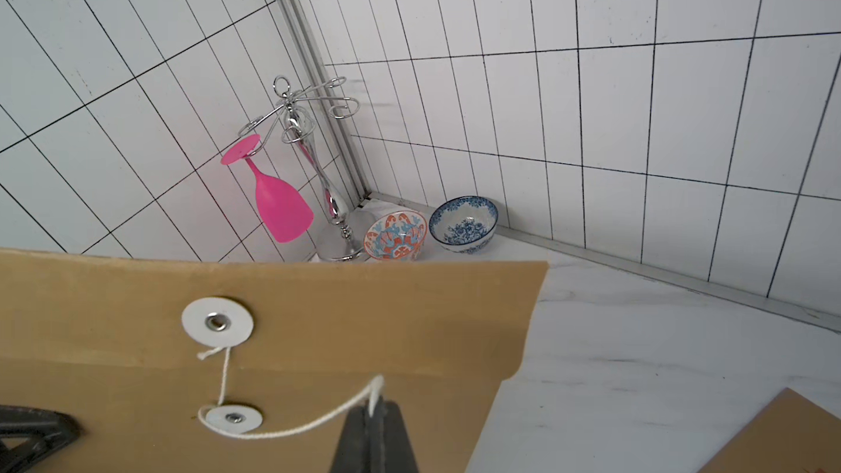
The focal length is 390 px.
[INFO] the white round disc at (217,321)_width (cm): 2.6
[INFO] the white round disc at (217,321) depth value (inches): 5.7
